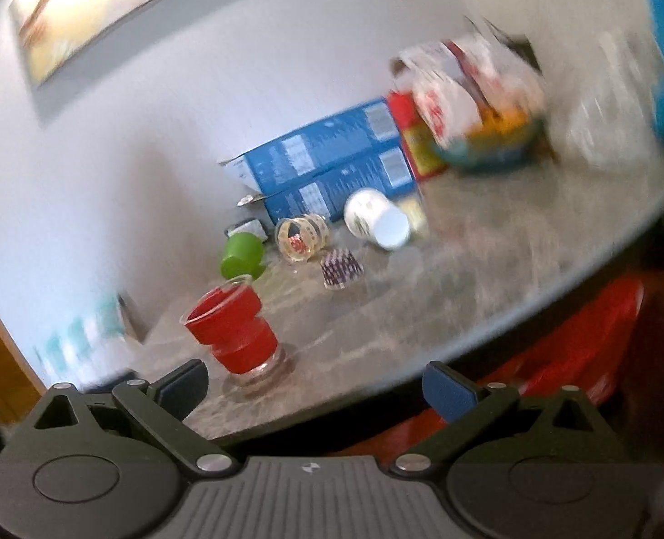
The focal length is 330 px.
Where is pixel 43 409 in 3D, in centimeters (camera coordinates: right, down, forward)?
(-7.1, 3.4, 5.5)

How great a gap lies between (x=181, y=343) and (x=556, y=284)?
0.444 m

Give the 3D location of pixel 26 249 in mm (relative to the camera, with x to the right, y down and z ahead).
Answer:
(-1022, -79, 789)

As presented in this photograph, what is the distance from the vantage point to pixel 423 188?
24.87 inches

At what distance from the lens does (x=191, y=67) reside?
75.4cm

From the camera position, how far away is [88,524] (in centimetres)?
2.9

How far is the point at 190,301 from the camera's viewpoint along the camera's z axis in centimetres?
60.7

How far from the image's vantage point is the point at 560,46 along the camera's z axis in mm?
581

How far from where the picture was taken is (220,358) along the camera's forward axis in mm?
272

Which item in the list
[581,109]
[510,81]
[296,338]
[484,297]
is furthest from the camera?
[510,81]

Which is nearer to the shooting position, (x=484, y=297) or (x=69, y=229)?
(x=484, y=297)

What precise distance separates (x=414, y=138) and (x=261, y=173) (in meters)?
0.329

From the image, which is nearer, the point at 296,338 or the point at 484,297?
the point at 484,297

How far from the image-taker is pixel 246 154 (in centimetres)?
61.5

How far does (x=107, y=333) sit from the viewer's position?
31.60 inches

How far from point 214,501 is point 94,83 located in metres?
1.115

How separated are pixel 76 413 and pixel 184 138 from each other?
0.916 m

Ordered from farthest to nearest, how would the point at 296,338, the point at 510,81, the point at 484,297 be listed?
the point at 510,81 → the point at 296,338 → the point at 484,297

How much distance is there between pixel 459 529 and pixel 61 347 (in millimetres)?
1202

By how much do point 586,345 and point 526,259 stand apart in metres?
0.194

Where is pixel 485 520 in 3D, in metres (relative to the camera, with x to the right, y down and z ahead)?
(0.024, 0.037, 0.037)

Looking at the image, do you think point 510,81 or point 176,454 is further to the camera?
point 510,81

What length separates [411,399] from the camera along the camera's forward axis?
217 millimetres
